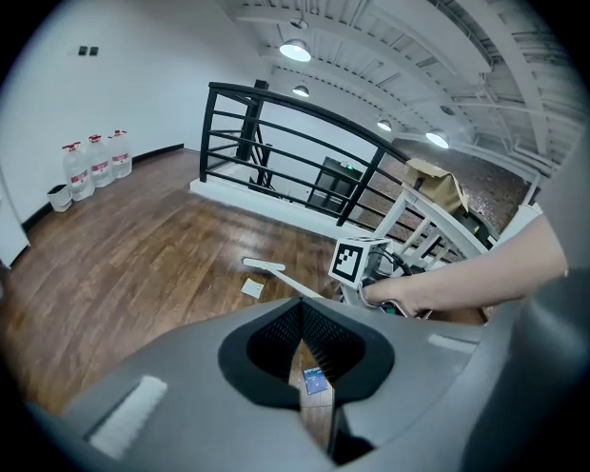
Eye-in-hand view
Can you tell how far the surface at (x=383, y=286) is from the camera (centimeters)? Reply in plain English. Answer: I'd say 17.6 centimeters.
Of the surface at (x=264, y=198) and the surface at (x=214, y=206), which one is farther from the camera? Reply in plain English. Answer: The surface at (x=264, y=198).
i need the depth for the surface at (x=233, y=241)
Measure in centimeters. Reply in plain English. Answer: 94.8 centimeters or so.
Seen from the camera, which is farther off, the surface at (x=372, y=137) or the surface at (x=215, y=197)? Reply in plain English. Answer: The farther one is the surface at (x=215, y=197).
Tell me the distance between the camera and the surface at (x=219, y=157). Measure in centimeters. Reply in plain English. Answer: Looks like 105.5 centimeters.
